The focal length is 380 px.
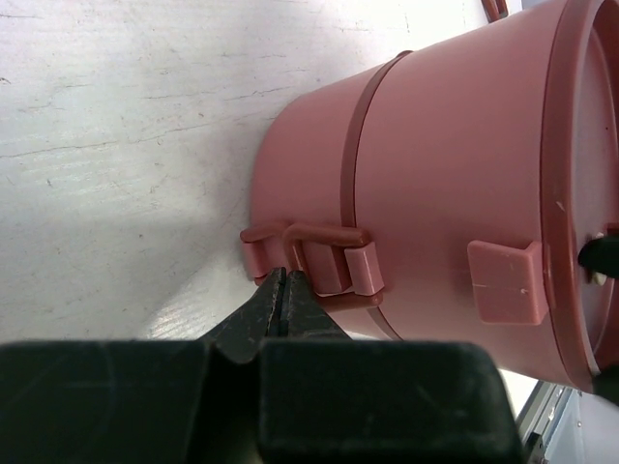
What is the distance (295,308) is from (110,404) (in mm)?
72

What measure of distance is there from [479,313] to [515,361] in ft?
0.08

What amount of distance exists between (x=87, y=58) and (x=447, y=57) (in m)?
0.13

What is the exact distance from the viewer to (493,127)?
102 mm

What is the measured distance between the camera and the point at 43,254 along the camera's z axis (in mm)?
134

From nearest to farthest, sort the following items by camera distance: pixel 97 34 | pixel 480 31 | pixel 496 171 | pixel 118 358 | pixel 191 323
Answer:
1. pixel 118 358
2. pixel 496 171
3. pixel 480 31
4. pixel 97 34
5. pixel 191 323

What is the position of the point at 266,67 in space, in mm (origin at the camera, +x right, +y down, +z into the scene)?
(-19, -89, 199)

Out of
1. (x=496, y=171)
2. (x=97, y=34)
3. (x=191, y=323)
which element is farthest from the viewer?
(x=191, y=323)

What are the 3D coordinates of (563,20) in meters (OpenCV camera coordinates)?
(0.070, -0.057, 0.100)

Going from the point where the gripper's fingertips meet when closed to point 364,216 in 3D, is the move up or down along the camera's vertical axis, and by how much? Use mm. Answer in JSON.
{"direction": "up", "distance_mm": 24}

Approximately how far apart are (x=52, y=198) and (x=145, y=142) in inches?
1.65

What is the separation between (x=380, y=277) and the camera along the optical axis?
13.3 centimetres

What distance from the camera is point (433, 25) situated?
12.31 inches

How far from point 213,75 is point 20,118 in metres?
0.08

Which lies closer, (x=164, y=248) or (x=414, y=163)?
(x=414, y=163)

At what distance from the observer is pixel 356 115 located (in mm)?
141

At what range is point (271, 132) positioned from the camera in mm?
190

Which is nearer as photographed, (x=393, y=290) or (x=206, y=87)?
(x=393, y=290)

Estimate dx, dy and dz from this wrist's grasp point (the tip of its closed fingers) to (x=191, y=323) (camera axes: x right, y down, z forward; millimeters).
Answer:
(-45, 23, 23)

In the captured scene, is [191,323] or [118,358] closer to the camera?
[118,358]

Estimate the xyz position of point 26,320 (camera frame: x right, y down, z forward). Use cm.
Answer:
(-9.6, 3.0, 13.1)

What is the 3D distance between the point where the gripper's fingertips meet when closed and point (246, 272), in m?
0.05

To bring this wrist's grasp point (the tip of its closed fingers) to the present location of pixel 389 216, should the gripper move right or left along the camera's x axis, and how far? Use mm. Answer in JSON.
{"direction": "right", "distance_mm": 33}

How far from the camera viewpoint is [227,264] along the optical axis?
18.5 cm

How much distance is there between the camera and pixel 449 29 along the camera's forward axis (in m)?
0.33

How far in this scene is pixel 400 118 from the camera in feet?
0.41

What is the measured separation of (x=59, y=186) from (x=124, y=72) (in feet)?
0.17
